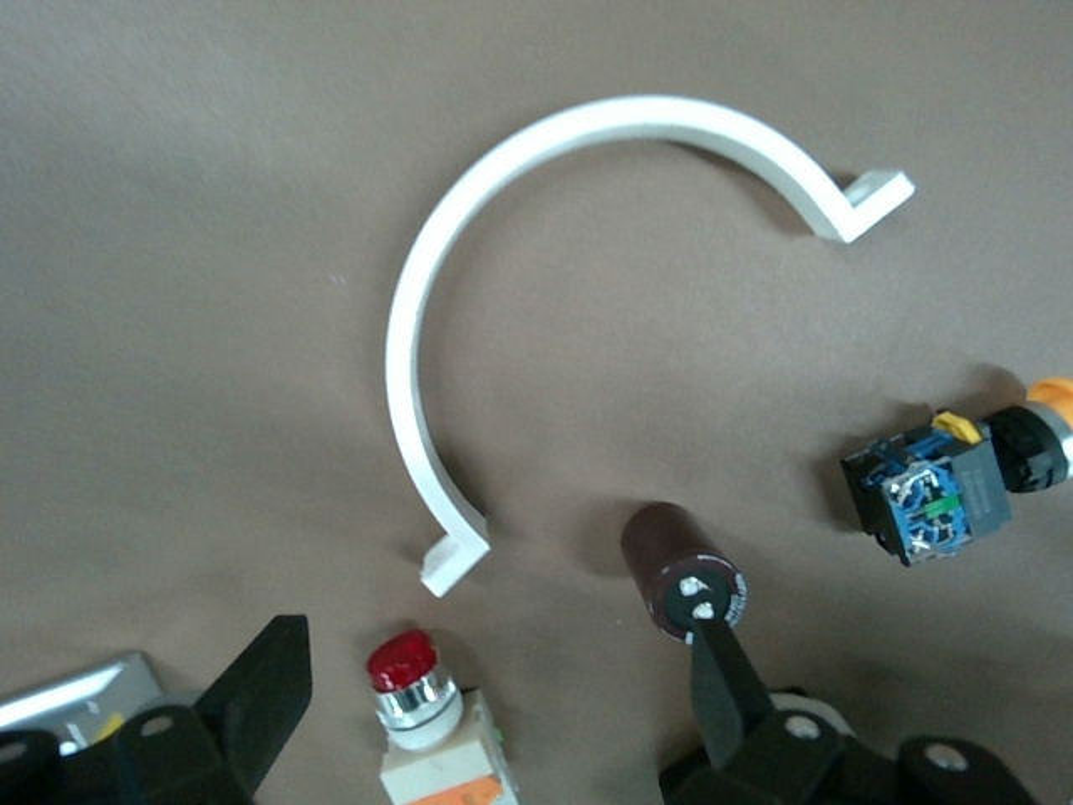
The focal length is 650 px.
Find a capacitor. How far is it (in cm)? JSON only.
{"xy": [688, 579], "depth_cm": 19.6}
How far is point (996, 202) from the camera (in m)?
0.223
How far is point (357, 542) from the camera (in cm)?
23.3
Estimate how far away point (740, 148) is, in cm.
19.7
